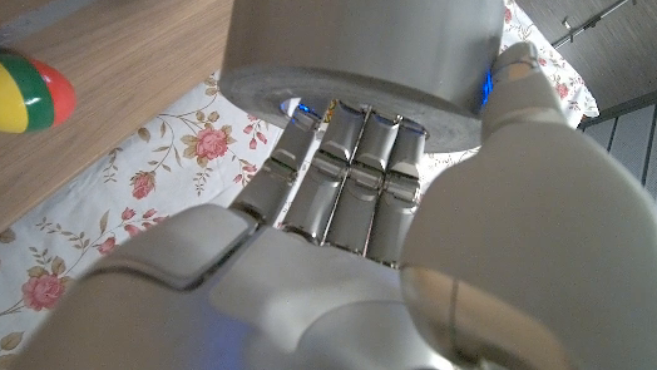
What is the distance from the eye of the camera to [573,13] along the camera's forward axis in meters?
1.52

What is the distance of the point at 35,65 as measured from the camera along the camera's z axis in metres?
0.25

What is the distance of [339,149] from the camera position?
0.388 feet

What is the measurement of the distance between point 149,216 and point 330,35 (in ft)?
1.72

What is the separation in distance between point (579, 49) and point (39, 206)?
2.46 meters

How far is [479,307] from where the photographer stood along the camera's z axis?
45mm

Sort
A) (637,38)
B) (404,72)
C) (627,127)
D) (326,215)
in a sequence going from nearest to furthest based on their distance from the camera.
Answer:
(404,72)
(326,215)
(637,38)
(627,127)

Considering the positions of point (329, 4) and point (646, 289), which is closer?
point (646, 289)

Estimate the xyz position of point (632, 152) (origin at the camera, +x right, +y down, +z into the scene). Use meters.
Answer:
(1.768, -0.175, 1.452)

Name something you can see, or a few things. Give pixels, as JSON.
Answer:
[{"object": "striped maraca", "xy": [5, 90]}]

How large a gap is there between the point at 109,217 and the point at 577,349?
59.2 cm

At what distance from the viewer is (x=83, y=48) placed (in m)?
0.31

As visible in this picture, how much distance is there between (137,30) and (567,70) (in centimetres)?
126.5

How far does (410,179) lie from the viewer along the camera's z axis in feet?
0.39

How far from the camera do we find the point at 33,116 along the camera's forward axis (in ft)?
0.82

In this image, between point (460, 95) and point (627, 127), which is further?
point (627, 127)

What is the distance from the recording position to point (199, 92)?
555 mm

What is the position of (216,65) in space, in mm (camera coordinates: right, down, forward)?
(-209, -208, 546)
